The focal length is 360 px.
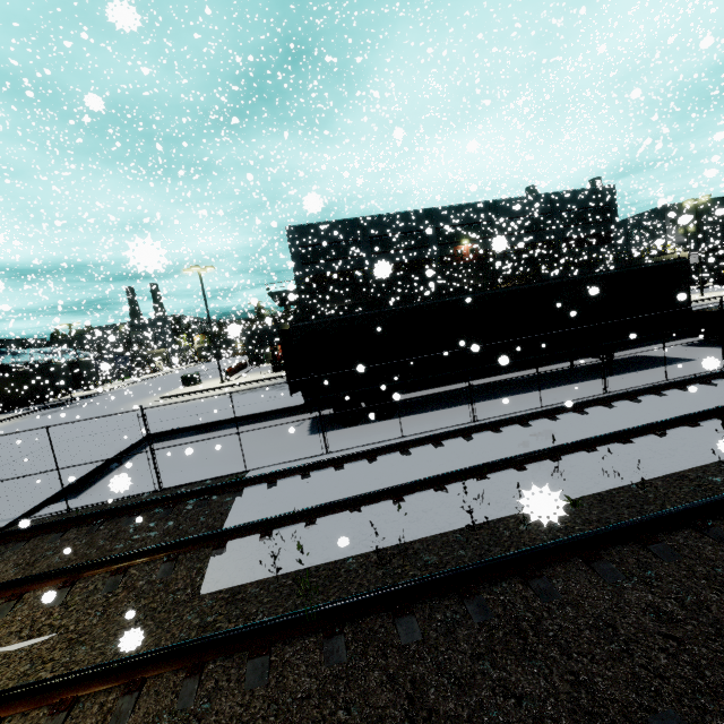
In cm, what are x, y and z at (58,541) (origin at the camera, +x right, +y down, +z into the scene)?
(-582, 344, 694)

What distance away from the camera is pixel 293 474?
26.3ft

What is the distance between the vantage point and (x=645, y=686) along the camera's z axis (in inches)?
110

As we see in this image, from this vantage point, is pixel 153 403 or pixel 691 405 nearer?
pixel 691 405

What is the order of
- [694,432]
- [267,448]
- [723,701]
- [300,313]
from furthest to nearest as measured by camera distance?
[300,313]
[267,448]
[694,432]
[723,701]

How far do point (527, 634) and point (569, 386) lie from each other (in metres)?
12.0

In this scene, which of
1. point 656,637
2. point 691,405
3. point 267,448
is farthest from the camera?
point 267,448

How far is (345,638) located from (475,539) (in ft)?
7.20

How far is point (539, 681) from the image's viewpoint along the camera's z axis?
2959 mm

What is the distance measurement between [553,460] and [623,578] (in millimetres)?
2953

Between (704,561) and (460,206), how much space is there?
44604 millimetres

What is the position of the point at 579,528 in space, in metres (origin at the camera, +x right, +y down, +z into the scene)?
(2.84, 2.17, 4.71)

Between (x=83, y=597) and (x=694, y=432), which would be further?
(x=694, y=432)

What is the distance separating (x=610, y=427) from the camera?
7.91 meters

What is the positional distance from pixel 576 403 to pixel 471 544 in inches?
240

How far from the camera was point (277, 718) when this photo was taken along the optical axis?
3.01 m

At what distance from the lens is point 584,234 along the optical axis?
45281mm

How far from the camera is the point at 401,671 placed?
10.6 feet

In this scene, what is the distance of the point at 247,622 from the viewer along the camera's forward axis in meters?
4.06

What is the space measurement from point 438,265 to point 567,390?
32.2 meters

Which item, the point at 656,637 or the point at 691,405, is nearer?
the point at 656,637

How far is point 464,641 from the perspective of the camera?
3.42 meters

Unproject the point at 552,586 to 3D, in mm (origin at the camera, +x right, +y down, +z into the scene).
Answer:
(2029, 2390, 3854)
